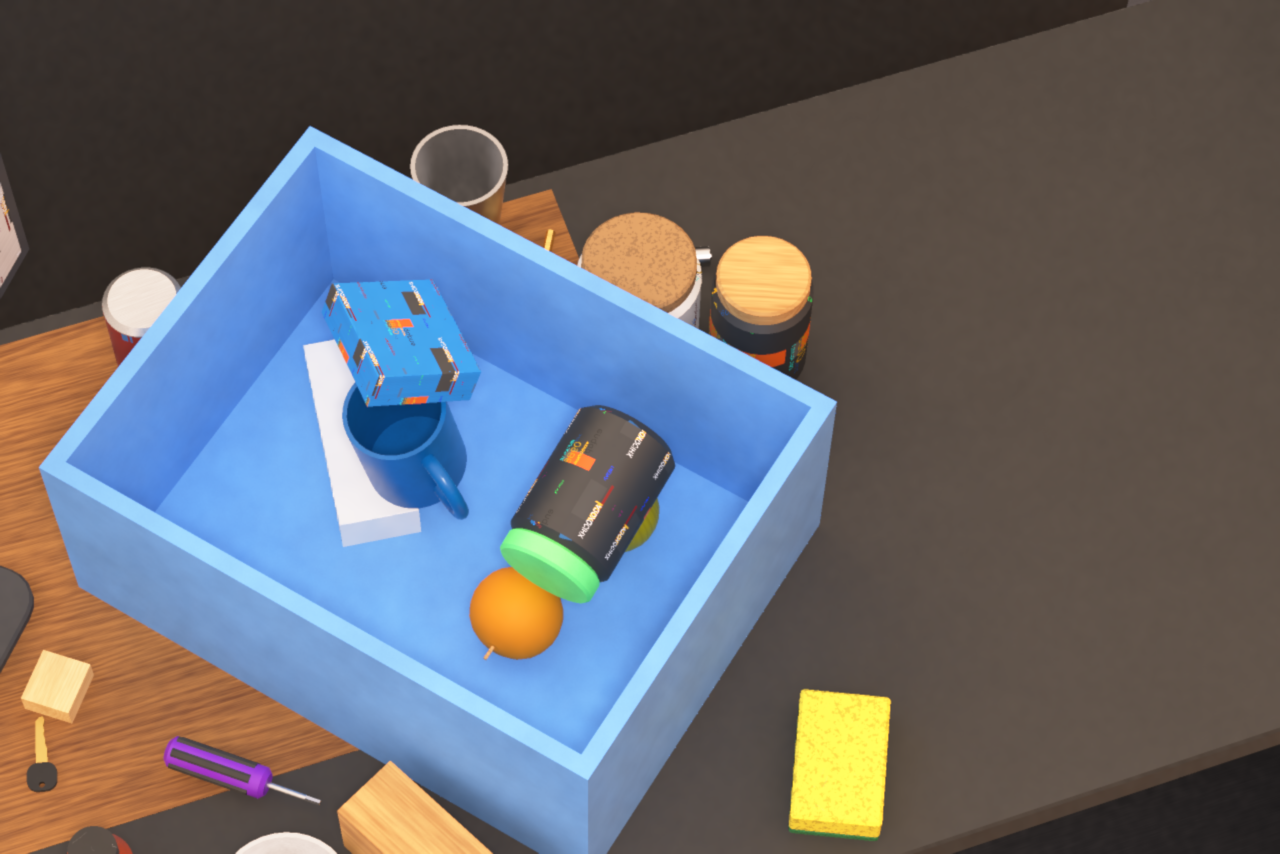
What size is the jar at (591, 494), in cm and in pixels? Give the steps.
Real size ≈ 12.5 cm
Edge pixels: (537, 585), (637, 420)
Apparent size = √((637 - 537)² + (585 - 420)²) = 193 px
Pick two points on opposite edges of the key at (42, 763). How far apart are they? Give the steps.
Real size ≈ 4.9 cm
Edge pixels: (42, 717), (42, 791)
Apparent size = 791 - 717 = 74 px
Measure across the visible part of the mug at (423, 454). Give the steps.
Real size ≈ 7.9 cm
Edge pixels: (349, 438), (465, 464)
Apparent size = √((465 - 349)² + (464 - 438)²) = 119 px
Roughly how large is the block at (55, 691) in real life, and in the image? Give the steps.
Real size ≈ 4.0 cm
Edge pixels: (45, 714), (70, 658)
Apparent size = √((70 - 45)² + (714 - 658)²) = 61 px
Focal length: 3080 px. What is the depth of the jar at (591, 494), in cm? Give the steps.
Distance = focal length × real size / apparent size = 3080 × 12.5 / 193 = 199.5 cm
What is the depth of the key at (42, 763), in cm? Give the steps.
Distance = focal length × real size / apparent size = 3080 × 4.9 / 74 = 203.9 cm
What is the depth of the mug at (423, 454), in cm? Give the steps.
Distance = focal length × real size / apparent size = 3080 × 7.9 / 119 = 204.5 cm
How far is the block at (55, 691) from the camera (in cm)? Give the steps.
Distance = focal length × real size / apparent size = 3080 × 4.0 / 61 = 202.0 cm
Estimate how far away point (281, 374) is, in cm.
213.9
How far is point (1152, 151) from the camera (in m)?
2.243
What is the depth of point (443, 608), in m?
2.055
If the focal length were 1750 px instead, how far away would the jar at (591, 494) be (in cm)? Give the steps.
Distance = focal length × real size / apparent size = 1750 × 12.5 / 193 = 113.3 cm
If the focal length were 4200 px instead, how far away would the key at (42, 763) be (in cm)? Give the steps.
Distance = focal length × real size / apparent size = 4200 × 4.9 / 74 = 278.1 cm
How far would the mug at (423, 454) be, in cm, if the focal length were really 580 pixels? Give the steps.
Distance = focal length × real size / apparent size = 580 × 7.9 / 119 = 38.5 cm
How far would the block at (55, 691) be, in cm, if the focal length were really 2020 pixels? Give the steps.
Distance = focal length × real size / apparent size = 2020 × 4.0 / 61 = 132.5 cm
